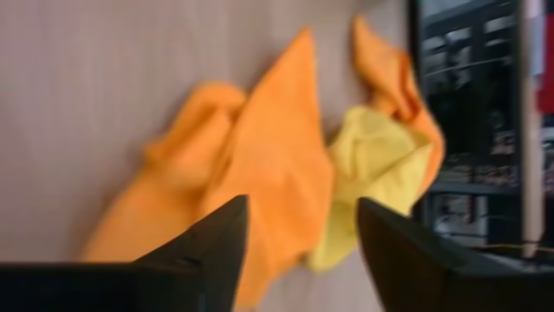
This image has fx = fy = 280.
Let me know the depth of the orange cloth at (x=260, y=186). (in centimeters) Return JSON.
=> {"estimate_cm": 19.2}
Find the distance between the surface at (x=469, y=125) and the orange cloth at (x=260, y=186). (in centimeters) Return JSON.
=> {"estimate_cm": 238.5}
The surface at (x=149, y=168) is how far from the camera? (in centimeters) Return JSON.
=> {"estimate_cm": 15.6}
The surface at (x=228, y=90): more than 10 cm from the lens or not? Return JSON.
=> {"estimate": true}
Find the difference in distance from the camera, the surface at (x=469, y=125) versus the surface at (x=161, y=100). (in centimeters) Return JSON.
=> {"estimate_cm": 189.4}
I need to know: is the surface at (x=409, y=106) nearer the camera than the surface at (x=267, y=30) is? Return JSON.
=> {"estimate": false}
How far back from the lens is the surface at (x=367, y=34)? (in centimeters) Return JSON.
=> {"estimate_cm": 35.3}
